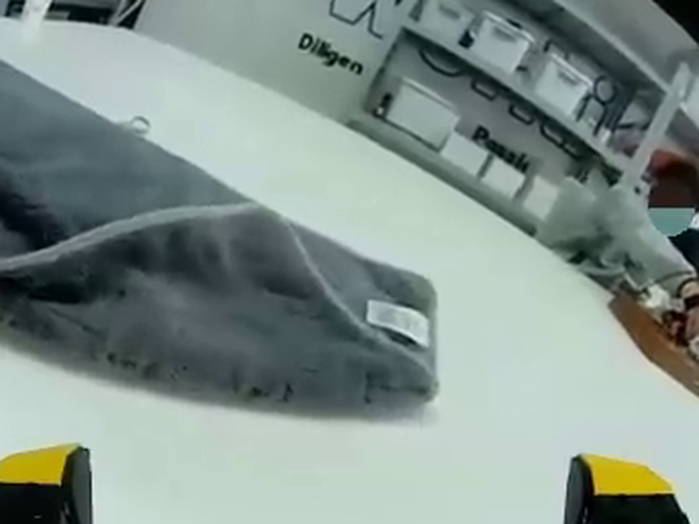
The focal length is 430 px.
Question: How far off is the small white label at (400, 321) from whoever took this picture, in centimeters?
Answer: 32.0 cm

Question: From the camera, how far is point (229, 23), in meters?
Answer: 2.495 m

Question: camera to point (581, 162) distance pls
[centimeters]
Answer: 259.2 cm

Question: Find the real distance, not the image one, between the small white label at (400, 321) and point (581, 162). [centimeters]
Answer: 284.7 cm

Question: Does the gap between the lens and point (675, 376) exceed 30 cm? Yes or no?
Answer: Yes

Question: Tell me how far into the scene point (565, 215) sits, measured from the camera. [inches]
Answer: 56.0 in

